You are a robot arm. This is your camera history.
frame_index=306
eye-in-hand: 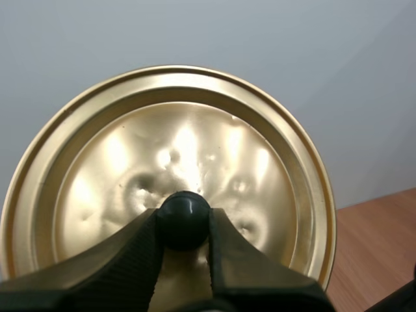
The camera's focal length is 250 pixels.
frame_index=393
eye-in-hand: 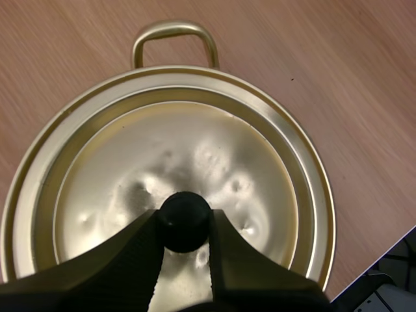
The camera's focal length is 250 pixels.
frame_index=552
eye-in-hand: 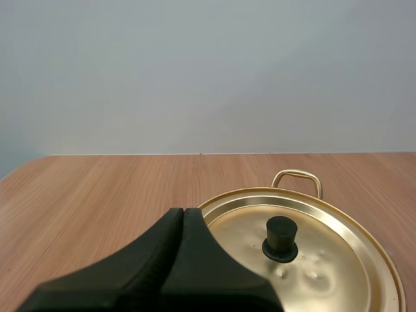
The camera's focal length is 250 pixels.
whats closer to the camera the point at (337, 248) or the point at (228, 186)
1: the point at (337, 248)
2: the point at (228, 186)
1

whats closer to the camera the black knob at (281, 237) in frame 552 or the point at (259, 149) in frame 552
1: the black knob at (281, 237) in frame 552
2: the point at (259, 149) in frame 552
1

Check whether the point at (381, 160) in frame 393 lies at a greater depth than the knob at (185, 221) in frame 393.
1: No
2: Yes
2

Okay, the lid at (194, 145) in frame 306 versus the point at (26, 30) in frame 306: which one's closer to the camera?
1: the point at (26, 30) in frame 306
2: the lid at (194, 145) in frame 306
2

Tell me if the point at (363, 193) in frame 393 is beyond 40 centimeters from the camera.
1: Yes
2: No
2

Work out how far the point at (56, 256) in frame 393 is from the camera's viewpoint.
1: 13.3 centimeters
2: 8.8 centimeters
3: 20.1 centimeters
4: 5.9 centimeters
1

